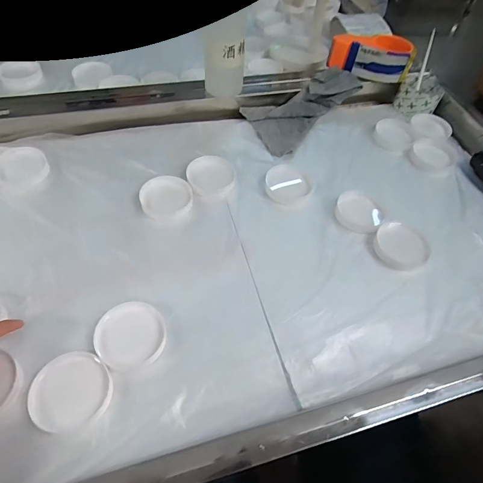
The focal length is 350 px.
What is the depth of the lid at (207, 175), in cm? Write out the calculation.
Endpoints: (186, 177), (235, 177)
Real span ≈ 7.9 cm
Apparent span = 235 - 186 = 49 px
Distance from the camera = focal length × real span / apparent span = 350 × 7.9 / 49 = 56.4 cm
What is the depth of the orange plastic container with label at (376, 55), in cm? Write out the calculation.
Endpoints: (330, 47), (412, 63)
Real span ≈ 16.7 cm
Apparent span = √((412 - 330)² + (63 - 47)²) = 84 px
Distance from the camera = focal length × real span / apparent span = 350 × 16.7 / 84 = 69.6 cm
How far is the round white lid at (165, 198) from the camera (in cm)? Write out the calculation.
Endpoints: (138, 197), (192, 197)
Real span ≈ 8.2 cm
Apparent span = 192 - 138 = 54 px
Distance from the camera = focal length × real span / apparent span = 350 × 8.2 / 54 = 53.1 cm
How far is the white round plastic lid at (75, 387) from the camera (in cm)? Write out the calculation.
Endpoints: (28, 392), (112, 392)
Real span ≈ 8.8 cm
Apparent span = 112 - 28 = 84 px
Distance from the camera = focal length × real span / apparent span = 350 × 8.8 / 84 = 36.7 cm
